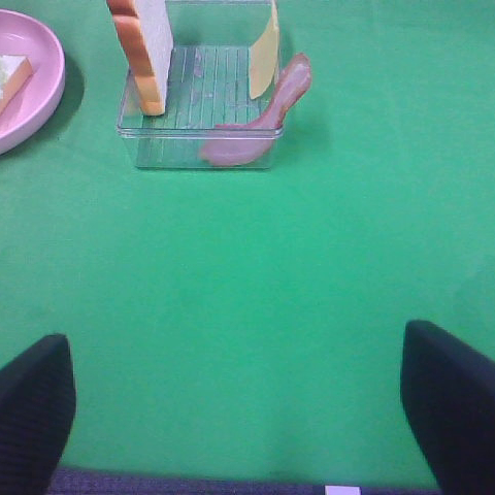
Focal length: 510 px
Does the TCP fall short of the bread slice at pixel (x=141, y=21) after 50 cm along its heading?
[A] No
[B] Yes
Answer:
A
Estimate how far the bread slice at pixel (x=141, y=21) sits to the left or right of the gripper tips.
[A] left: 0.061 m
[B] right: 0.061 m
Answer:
A
